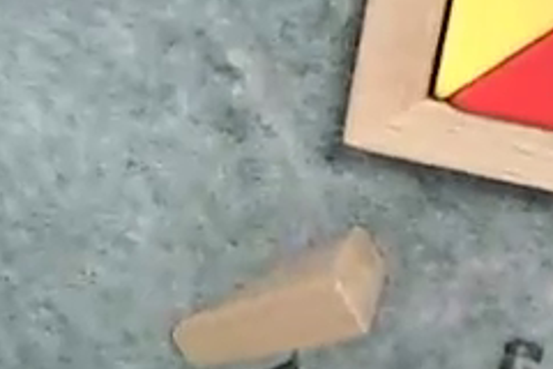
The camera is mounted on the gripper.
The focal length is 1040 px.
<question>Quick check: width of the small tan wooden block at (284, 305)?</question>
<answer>1.2 centimeters</answer>
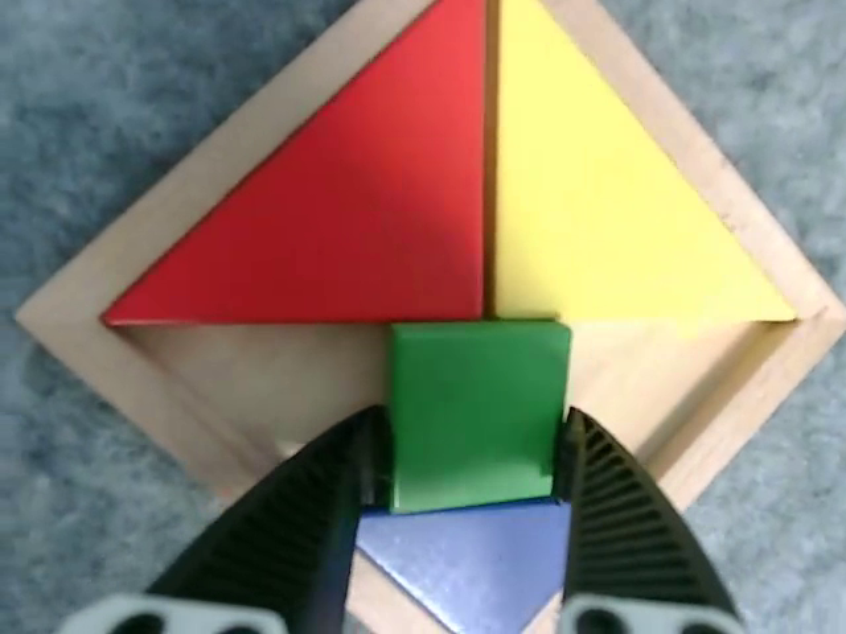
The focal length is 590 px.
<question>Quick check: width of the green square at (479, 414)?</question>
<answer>3.3 centimeters</answer>
